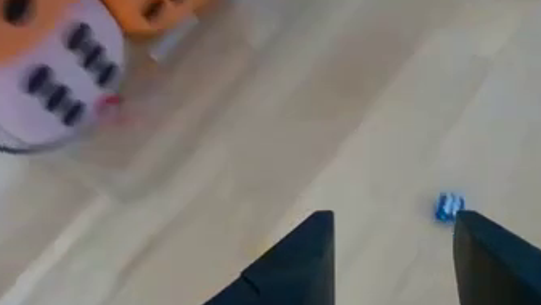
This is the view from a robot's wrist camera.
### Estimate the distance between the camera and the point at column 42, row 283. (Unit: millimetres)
Approximately 302mm.

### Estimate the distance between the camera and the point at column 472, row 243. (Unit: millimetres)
Approximately 88mm.

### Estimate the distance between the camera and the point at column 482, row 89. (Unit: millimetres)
Approximately 326mm.

